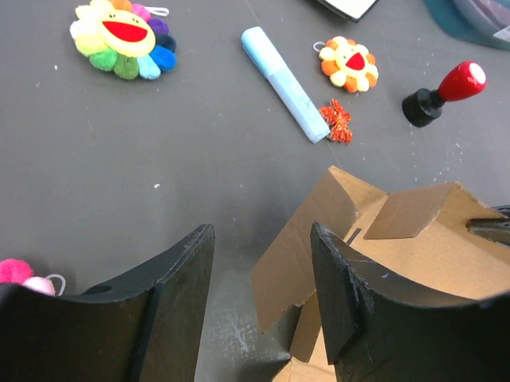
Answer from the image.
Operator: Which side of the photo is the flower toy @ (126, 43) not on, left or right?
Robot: right
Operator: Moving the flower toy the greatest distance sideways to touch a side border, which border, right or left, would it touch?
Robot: right
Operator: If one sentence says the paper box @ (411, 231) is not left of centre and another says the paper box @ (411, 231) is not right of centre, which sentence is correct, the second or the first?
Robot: the first
